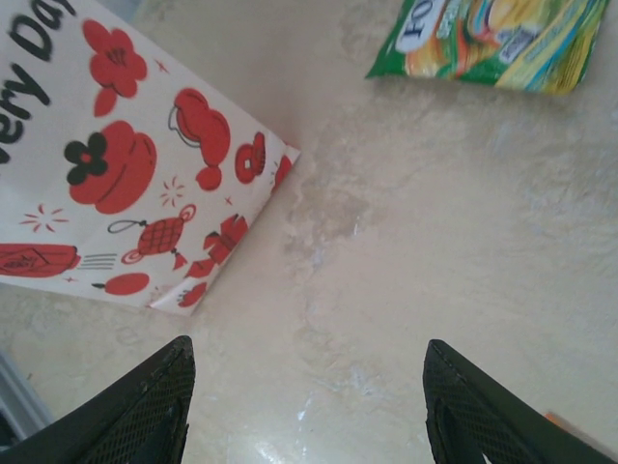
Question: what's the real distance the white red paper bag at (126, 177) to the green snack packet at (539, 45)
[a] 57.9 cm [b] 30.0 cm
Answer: [b]

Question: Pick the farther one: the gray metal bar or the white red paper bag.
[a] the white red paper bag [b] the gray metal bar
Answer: [b]

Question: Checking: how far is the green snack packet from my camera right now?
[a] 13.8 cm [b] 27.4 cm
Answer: [b]

